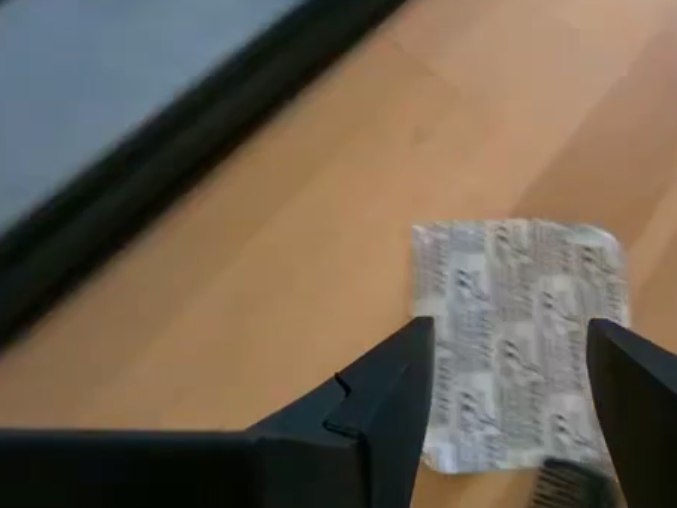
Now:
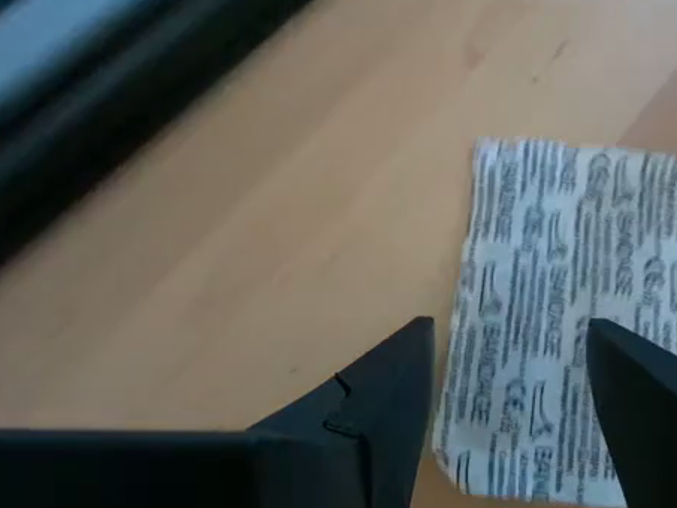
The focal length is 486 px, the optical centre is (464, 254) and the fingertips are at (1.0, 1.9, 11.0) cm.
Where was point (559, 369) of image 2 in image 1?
[494, 380]
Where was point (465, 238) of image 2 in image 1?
[410, 297]
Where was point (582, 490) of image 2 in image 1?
[521, 461]
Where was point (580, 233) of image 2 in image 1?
[493, 282]
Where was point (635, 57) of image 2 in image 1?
[526, 153]
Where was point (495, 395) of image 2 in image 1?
[452, 404]
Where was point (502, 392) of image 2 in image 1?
[457, 401]
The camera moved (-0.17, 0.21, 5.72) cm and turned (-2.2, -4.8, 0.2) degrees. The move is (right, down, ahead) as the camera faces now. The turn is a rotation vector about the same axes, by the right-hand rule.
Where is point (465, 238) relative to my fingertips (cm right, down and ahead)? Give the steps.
In image 1: (410, 297)
Lens distortion: too large to triangulate
Depth by eye ~ 12.5 cm
Right of the camera = (x - centre x) * depth / focal length = (465 - 464) * 12.5 / 486 = 0.0 cm
Down from the camera = (y - centre y) * depth / focal length = (238 - 254) * 12.5 / 486 = -0.4 cm
Offset = (right, down, depth) - fingertips = (0.0, -0.4, 12.5) - (1.0, 1.9, 11.0) = (-1.0, -2.3, 1.5) cm
If I closed now, would that point be between the fingertips? no
